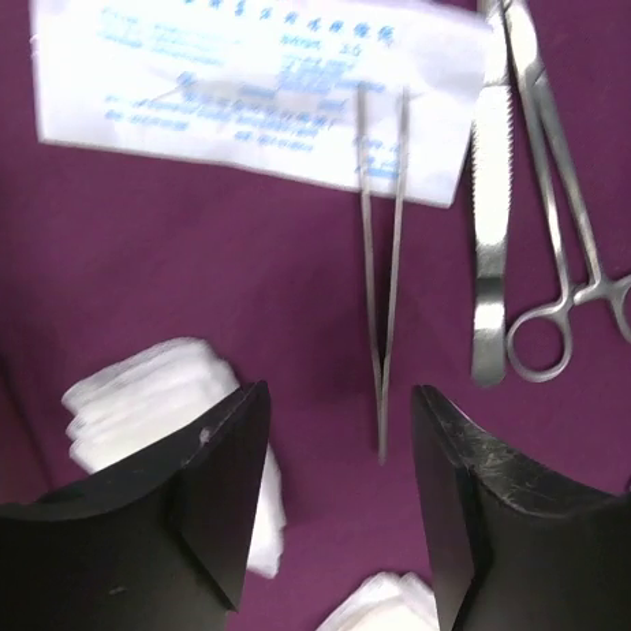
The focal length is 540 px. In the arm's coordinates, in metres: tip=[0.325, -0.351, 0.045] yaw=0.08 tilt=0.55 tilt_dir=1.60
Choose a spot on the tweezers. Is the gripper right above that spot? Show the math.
Tweezers: pixel (380, 362)
Where the gripper would land: (338, 358)
Error right in the image ~ 0.013 m
Error up in the image ~ -0.002 m
Image right, in the arm's axes = (cos(yaw), sin(yaw)) = (cos(0.08), sin(0.08)) = (0.997, 0.080)
Image up, in the arm's axes = (-sin(yaw), cos(yaw)) = (-0.080, 0.997)
Move = error right * image right + error up * image up = 0.013 * (0.997, 0.080) + (-0.002) * (-0.080, 0.997) = (0.013, -0.001) m
New position = tip + move = (0.325, -0.351) + (0.013, -0.001) = (0.338, -0.352) m
Length of the move = sqrt(0.013**2 + (-0.001)**2) = 0.013 m
Lined up (within 0.02 m)? 0.013 < 0.02, so yes
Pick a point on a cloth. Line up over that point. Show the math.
Cloth: pixel (150, 395)
Where the gripper would land: (338, 358)
Error right in the image ~ -0.060 m
Error up in the image ~ -0.008 m
Image right, in the arm's axes = (cos(yaw), sin(yaw)) = (cos(0.08), sin(0.08)) = (0.997, 0.080)
Image up, in the arm's axes = (-sin(yaw), cos(yaw)) = (-0.080, 0.997)
Move = error right * image right + error up * image up = -0.060 * (0.997, 0.080) + (-0.008) * (-0.080, 0.997) = (-0.059, -0.013) m
New position = tip + move = (0.325, -0.351) + (-0.059, -0.013) = (0.266, -0.364) m
Length of the move = sqrt((-0.059)**2 + (-0.013)**2) = 0.060 m
Lined up already (within 0.02 m)? 0.060 >= 0.02, so no
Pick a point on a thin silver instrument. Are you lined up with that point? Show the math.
Thin silver instrument: pixel (538, 103)
Where the gripper would land: (338, 358)
Error right in the image ~ 0.056 m
Error up in the image ~ 0.076 m
Image right, in the arm's axes = (cos(yaw), sin(yaw)) = (cos(0.08), sin(0.08)) = (0.997, 0.080)
Image up, in the arm's axes = (-sin(yaw), cos(yaw)) = (-0.080, 0.997)
Move = error right * image right + error up * image up = 0.056 * (0.997, 0.080) + 0.076 * (-0.080, 0.997) = (0.050, 0.080) m
New position = tip + move = (0.325, -0.351) + (0.050, 0.080) = (0.375, -0.271) m
Length of the move = sqrt(0.050**2 + 0.080**2) = 0.094 m
Lined up (within 0.02 m)? 0.094 >= 0.02, so no
